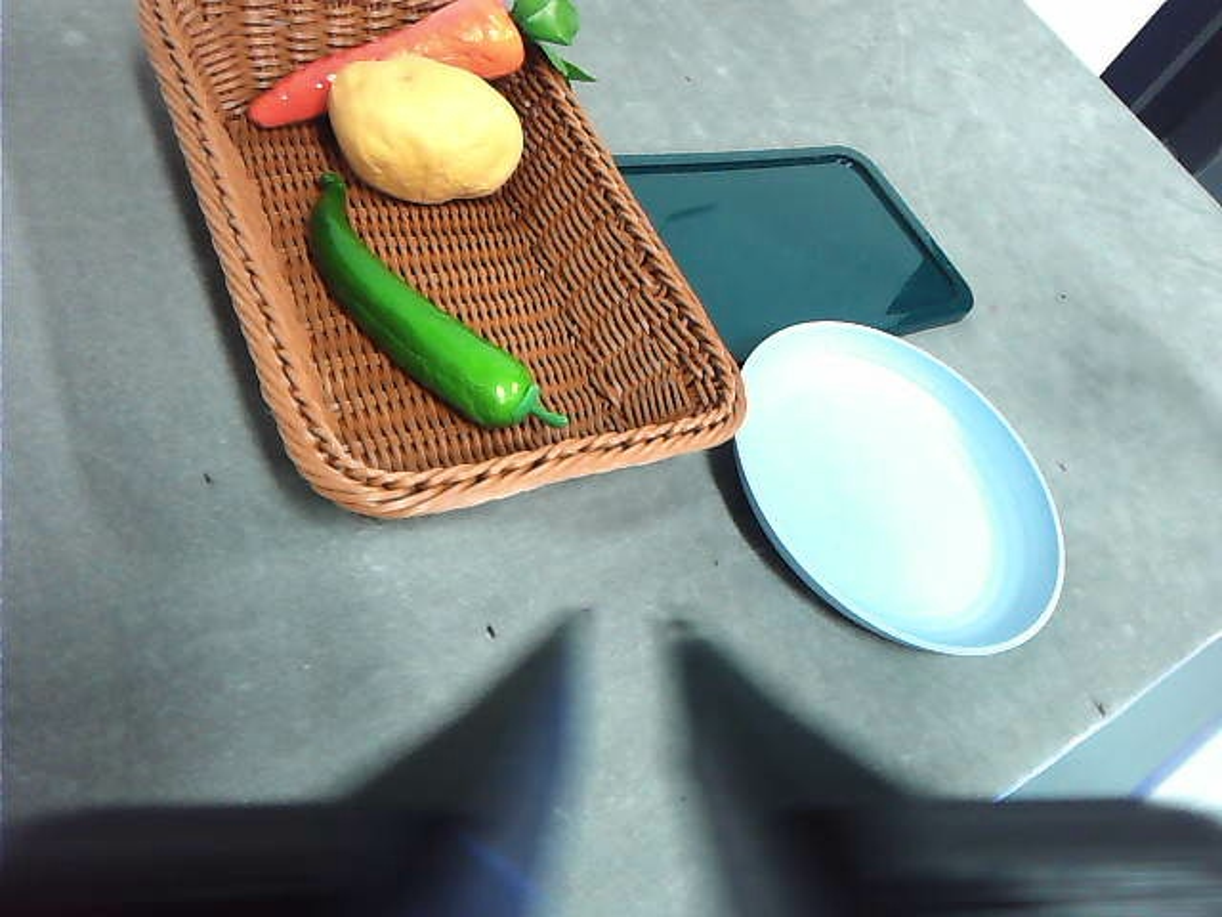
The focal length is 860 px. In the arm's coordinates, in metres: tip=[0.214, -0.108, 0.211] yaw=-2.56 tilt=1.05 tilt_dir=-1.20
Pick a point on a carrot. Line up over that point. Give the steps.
Carrot: pixel (449, 37)
Where the gripper would land: (416, 900)
Offset right in the picture ≈ -0.049 m (as if seen from straight overhead; perspective puts the point's pixel right of the landing spot)
Offset up in the picture ≈ 0.362 m
Picture right, in the arm's axes = (cos(yaw), sin(yaw)) = (cos(-2.56), sin(-2.56)) = (-0.836, -0.549)
Picture up, in the arm's axes = (-sin(yaw), cos(yaw)) = (0.549, -0.836)
Move = offset right × picture right + offset up × picture up = -0.049 × (-0.836, -0.549) + 0.362 × (0.549, -0.836) = (0.240, -0.276) m
New position = tip + move = (0.214, -0.108) + (0.240, -0.276) = (0.454, -0.384) m
Length of the move = √(0.240² + (-0.276)²) = 0.366 m
Lined up already (within 0.02 m)? 0.366 ≥ 0.02, so no
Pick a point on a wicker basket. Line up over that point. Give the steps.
Wicker basket: pixel (285, 373)
Where the gripper would land: (416, 900)
Offset right in the picture ≈ -0.076 m
Offset up in the picture ≈ 0.143 m
Picture right, in the arm's axes = (cos(yaw), sin(yaw)) = (cos(-2.56), sin(-2.56)) = (-0.836, -0.549)
Picture up, in the arm's axes = (-sin(yaw), cos(yaw)) = (0.549, -0.836)
Move = offset right × picture right + offset up × picture up = -0.076 × (-0.836, -0.549) + 0.143 × (0.549, -0.836) = (0.142, -0.078) m
New position = tip + move = (0.214, -0.108) + (0.142, -0.078) = (0.356, -0.186) m
Length of the move = √(0.142² + (-0.078)²) = 0.162 m
Lined up already (within 0.02 m)? 0.162 ≥ 0.02, so no
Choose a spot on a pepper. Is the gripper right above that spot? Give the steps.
Pepper: pixel (409, 329)
Where the gripper would land: (416, 900)
Offset right in the picture ≈ -0.040 m
Offset up in the picture ≈ 0.203 m
Picture right, in the arm's axes = (cos(yaw), sin(yaw)) = (cos(-2.56), sin(-2.56)) = (-0.836, -0.549)
Picture up, in the arm's axes = (-sin(yaw), cos(yaw)) = (0.549, -0.836)
Move = offset right × picture right + offset up × picture up = -0.040 × (-0.836, -0.549) + 0.203 × (0.549, -0.836) = (0.145, -0.148) m
New position = tip + move = (0.214, -0.108) + (0.145, -0.148) = (0.359, -0.256) m
Length of the move = √(0.145² + (-0.148)²) = 0.207 m
Lined up (within 0.02 m)? 0.207 ≥ 0.02, so no
